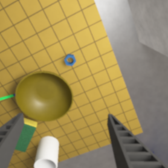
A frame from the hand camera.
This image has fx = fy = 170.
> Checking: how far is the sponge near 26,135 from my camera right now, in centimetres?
I'd say 47.6 cm.
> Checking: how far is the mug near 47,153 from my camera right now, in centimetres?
I'd say 46.1 cm.
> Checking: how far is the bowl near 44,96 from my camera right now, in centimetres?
I'd say 45.4 cm.
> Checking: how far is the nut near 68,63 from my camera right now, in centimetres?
I'd say 41.3 cm.
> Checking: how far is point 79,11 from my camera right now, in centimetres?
I'd say 37.5 cm.
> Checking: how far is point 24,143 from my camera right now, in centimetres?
I'd say 48.9 cm.
